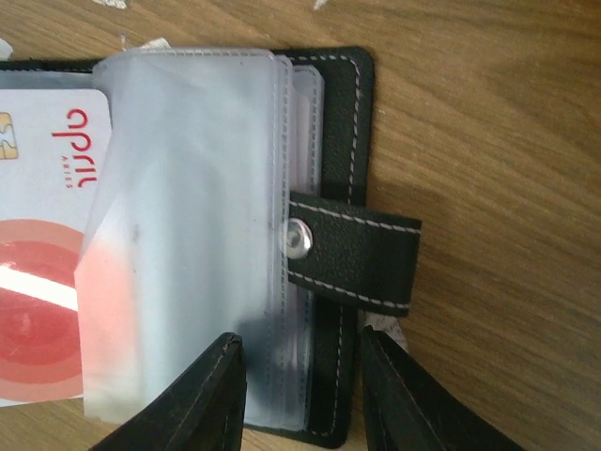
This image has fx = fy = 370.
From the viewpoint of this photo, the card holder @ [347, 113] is 3.5 inches away.
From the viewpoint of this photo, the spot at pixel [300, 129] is 3.4 inches away.
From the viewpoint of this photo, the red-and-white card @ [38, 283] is 3.9 inches away.
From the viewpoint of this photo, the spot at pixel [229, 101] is 3.3 inches away.
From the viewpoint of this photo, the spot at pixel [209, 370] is 2.9 inches away.
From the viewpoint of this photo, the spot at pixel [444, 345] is 3.6 inches away.
